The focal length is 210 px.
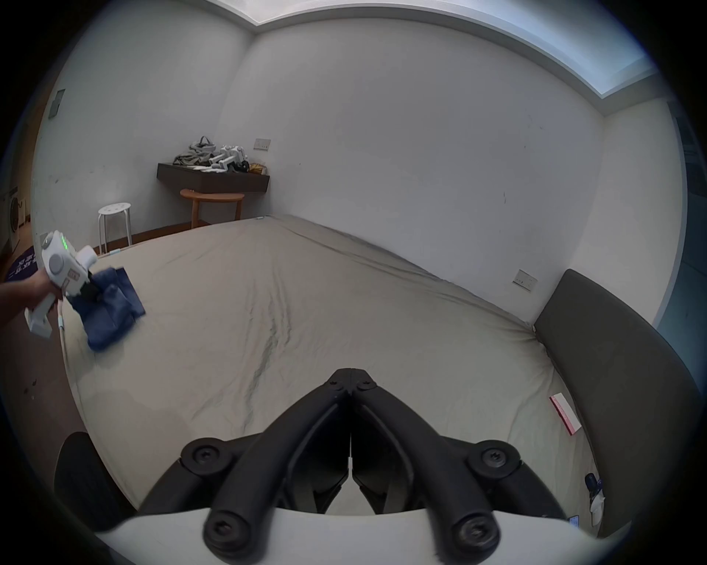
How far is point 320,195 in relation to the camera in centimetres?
137.0

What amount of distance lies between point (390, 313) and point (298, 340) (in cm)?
36.1

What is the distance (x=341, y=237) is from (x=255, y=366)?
1060 millimetres

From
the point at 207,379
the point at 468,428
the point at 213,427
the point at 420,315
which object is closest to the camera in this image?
the point at 213,427

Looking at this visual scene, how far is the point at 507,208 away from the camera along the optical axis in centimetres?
99.4

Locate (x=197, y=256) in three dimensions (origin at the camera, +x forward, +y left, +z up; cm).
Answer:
(62.2, 57.2, 9.8)

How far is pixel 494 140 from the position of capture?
87.3 centimetres

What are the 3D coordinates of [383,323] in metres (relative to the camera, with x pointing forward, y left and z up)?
(0.655, -0.095, -0.130)

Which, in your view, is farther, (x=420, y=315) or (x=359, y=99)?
(x=359, y=99)

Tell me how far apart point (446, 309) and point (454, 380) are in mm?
438

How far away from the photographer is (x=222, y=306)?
0.476 meters

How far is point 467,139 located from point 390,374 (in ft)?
4.315

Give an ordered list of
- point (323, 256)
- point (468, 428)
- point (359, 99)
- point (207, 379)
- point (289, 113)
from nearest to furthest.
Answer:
point (207, 379)
point (468, 428)
point (323, 256)
point (359, 99)
point (289, 113)

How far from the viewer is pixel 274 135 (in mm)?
1309

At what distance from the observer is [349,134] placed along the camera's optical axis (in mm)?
1156

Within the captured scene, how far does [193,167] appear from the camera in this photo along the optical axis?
3.279ft

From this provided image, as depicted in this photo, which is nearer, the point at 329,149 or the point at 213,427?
the point at 213,427

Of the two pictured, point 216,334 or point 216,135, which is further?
point 216,135

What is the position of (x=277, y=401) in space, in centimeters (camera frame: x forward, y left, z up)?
(32.7, 13.9, -21.8)

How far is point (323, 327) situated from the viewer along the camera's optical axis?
55.1cm

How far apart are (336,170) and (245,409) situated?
4.546 ft

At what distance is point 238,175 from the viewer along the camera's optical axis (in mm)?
1163

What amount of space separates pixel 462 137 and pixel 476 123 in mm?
148
